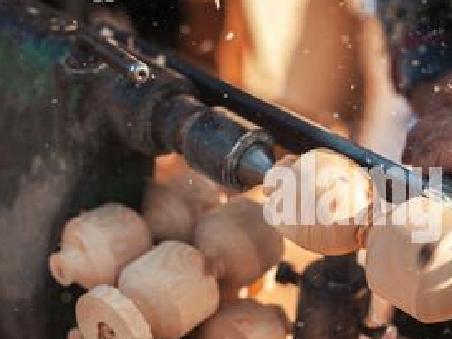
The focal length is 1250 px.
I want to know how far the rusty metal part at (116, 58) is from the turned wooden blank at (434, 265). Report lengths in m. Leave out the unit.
0.313
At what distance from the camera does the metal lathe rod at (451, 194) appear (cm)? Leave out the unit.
98.3
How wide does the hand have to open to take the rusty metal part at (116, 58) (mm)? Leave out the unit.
17
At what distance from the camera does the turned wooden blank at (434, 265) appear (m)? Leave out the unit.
0.911
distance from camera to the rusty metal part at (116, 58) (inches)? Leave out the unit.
39.7
